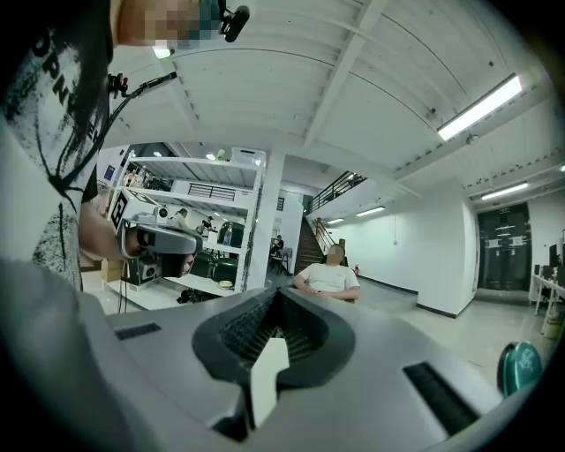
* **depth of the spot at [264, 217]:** 168 centimetres
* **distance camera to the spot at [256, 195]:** 125 centimetres
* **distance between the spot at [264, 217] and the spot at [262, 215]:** 3 centimetres
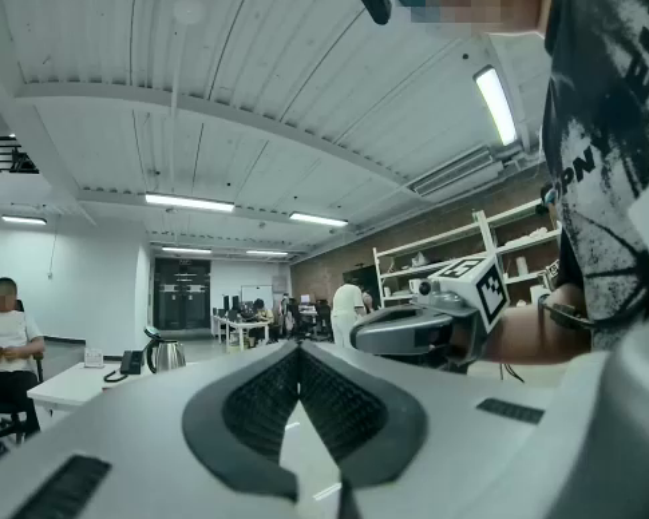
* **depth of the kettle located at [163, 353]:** 75 centimetres
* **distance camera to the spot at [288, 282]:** 564 centimetres
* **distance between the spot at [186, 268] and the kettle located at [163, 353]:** 492 centimetres
